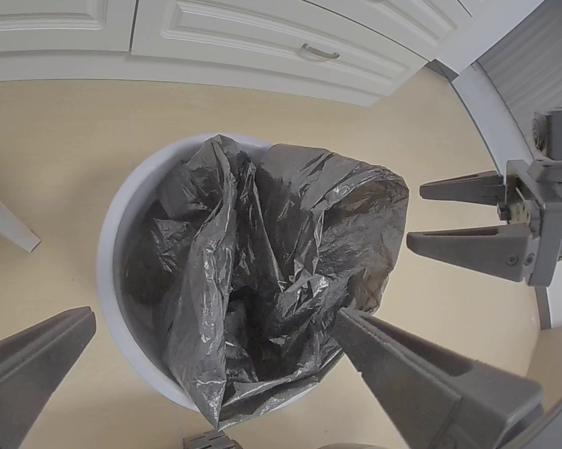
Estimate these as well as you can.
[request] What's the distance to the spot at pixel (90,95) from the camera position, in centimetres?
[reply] 38.0
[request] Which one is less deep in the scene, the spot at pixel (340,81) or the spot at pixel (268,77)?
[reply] spot at pixel (268,77)
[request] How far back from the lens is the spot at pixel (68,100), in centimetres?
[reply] 35.4
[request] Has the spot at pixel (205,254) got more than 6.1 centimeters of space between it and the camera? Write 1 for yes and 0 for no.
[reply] 1
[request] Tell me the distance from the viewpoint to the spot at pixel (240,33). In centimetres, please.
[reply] 41.7
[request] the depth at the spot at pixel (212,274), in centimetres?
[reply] 13.8
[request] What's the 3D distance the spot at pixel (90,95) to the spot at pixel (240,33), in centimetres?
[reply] 32.0
